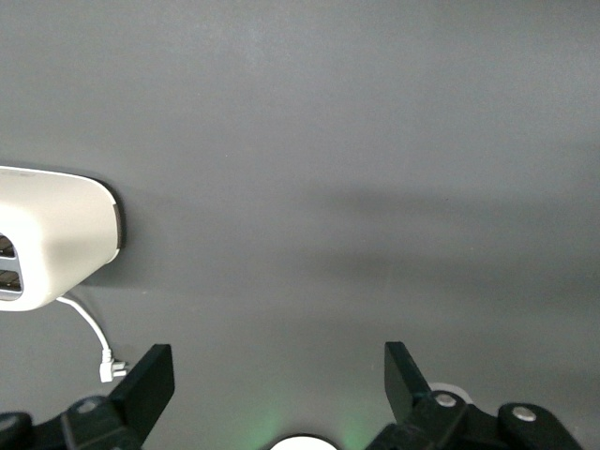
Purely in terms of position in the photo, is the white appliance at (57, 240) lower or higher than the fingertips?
The white appliance at (57, 240) is higher in the photo.

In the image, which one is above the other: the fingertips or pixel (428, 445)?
In the image, the fingertips are above pixel (428, 445).

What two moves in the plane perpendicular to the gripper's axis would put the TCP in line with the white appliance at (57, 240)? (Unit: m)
You'd move 0.264 meters left and 0.028 meters up.

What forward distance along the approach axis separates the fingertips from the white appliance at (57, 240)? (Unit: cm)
24.1 centimeters or so.

